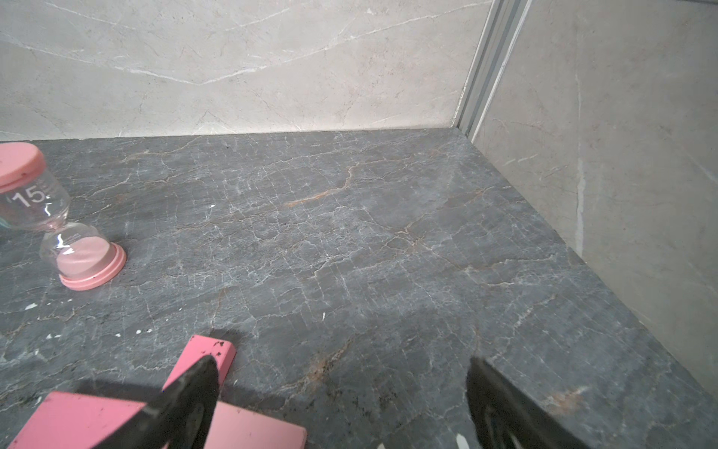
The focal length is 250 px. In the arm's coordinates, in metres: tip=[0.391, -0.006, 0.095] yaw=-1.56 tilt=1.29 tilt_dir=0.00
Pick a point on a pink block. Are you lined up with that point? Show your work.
Pink block: at (200, 347)
Spot straight below the gripper: (341, 423)
Gap right in the picture ≈ -0.094 m
Gap up in the picture ≈ 0.034 m
Picture right, in the arm's axes = (cos(yaw), sin(yaw)) = (cos(-1.56), sin(-1.56)) = (0.011, -1.000)
Picture up, in the arm's axes = (-sin(yaw), cos(yaw)) = (1.000, 0.011)
Move = gap right * picture right + gap up * picture up = -0.094 * (0.011, -1.000) + 0.034 * (1.000, 0.011) = (0.033, 0.094) m
Target = tip + move = (0.391, -0.006) + (0.033, 0.094) = (0.424, 0.088) m
Distance to move = sqrt(0.033^2 + 0.094^2) = 0.100 m
Lined up (within 0.02 m)? 0.100 >= 0.02, so no
